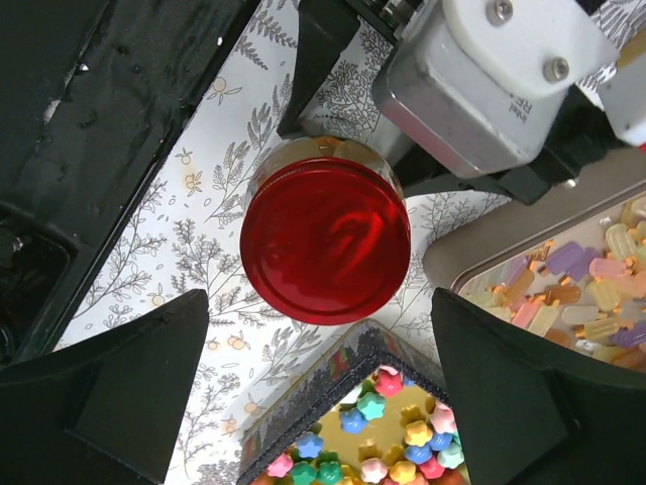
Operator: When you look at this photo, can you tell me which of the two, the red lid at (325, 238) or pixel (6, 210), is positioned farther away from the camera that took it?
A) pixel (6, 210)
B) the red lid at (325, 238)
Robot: A
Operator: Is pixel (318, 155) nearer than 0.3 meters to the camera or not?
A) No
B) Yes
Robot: B
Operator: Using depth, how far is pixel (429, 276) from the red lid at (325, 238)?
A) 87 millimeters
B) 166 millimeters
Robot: B
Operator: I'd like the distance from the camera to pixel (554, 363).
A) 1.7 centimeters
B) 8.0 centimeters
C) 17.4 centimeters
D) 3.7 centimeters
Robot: B
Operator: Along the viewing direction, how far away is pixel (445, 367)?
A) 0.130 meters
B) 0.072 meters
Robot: A
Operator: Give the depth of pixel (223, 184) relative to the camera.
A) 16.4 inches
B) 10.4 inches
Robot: B
